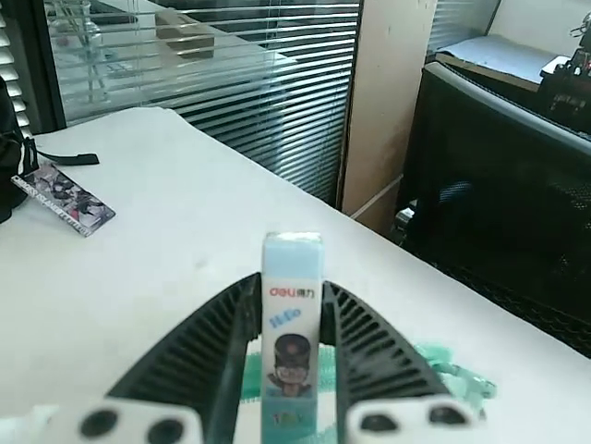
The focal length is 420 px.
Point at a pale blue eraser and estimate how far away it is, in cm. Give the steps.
Pixel: (292, 324)
Edge pixels: (261, 337), (319, 338)
Size in the image = sqrt((319 - 261)**2 + (338 - 337)**2) = 58 px
Real size ~ 1.8 cm
Depth = focal length * real size / size in the image = 420 * 1.8 / 58 = 13.0 cm
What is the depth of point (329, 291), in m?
0.13
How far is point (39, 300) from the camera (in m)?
0.38
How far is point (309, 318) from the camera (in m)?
0.13
